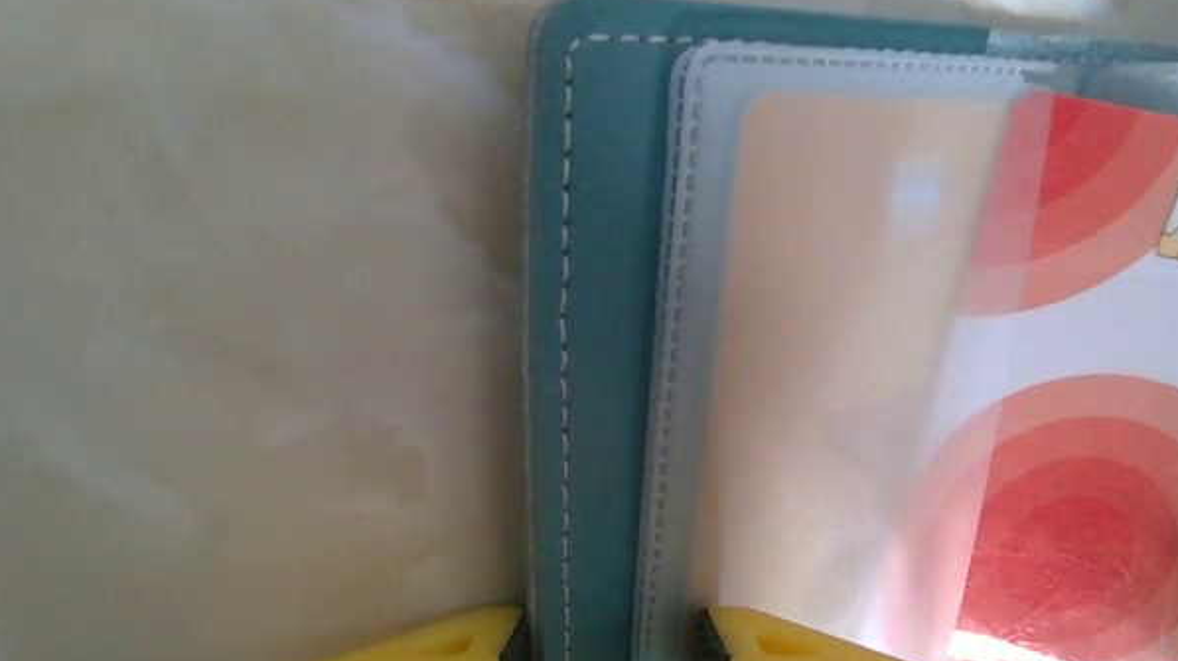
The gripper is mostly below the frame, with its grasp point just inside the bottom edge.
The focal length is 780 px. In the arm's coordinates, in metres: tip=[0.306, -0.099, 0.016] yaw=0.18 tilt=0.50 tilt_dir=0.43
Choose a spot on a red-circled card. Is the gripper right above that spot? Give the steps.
Red-circled card: at (1121, 405)
Spot straight below the gripper: (617, 641)
Error right in the picture ≈ 0.067 m
Error up in the picture ≈ 0.024 m
Picture right, in the arm's axes = (cos(yaw), sin(yaw)) = (cos(0.18), sin(0.18)) = (0.984, 0.179)
Picture up, in the arm's axes = (-sin(yaw), cos(yaw)) = (-0.179, 0.984)
Move = error right · picture right + error up · picture up = 0.067 · (0.984, 0.179) + 0.024 · (-0.179, 0.984) = (0.062, 0.036) m
Goal = tip + move = (0.306, -0.099) + (0.062, 0.036) = (0.368, -0.063) m
Length of the move = √(0.062² + 0.036²) = 0.072 m
Lined up (within 0.02 m)? 0.072 ≥ 0.02, so no
